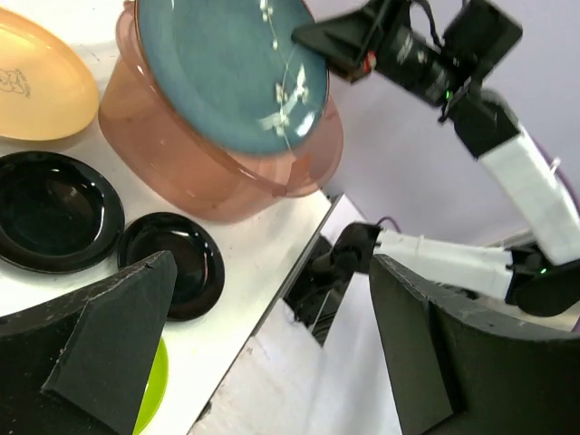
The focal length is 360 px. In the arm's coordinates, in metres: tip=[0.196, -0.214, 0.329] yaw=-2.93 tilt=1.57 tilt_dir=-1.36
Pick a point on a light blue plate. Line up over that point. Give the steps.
Light blue plate: pixel (216, 65)
Spot straight below the gripper: (46, 394)
Error right in the image: about -0.020 m, ignoring height (the point only appears right of the landing spot because of the viewpoint)
Error up in the image: about 0.224 m
Image right, in the arm's axes = (cos(yaw), sin(yaw)) = (cos(-2.93), sin(-2.93)) = (-0.978, -0.210)
Image up, in the arm's axes = (-sin(yaw), cos(yaw)) = (0.210, -0.978)
Move = error right * image right + error up * image up = -0.020 * (-0.978, -0.210) + 0.224 * (0.210, -0.978) = (0.067, -0.215) m
Goal = tip + move = (0.196, -0.214) + (0.067, -0.215) = (0.263, -0.429) m
Length of the move = sqrt(0.067^2 + (-0.215)^2) = 0.225 m
Lined up before moving (within 0.02 m)? 0.225 >= 0.02, so no
